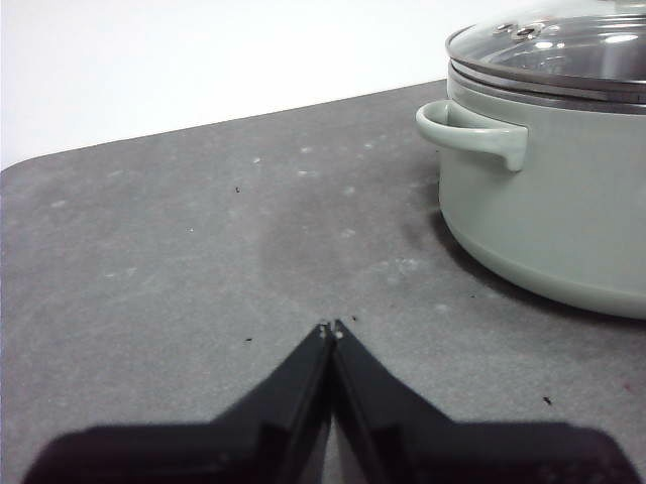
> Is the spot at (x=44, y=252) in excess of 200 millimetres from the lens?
yes
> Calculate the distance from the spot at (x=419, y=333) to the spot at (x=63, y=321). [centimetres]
26.5
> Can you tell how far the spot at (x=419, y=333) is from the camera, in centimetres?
29.3
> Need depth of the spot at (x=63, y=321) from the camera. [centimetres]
34.9
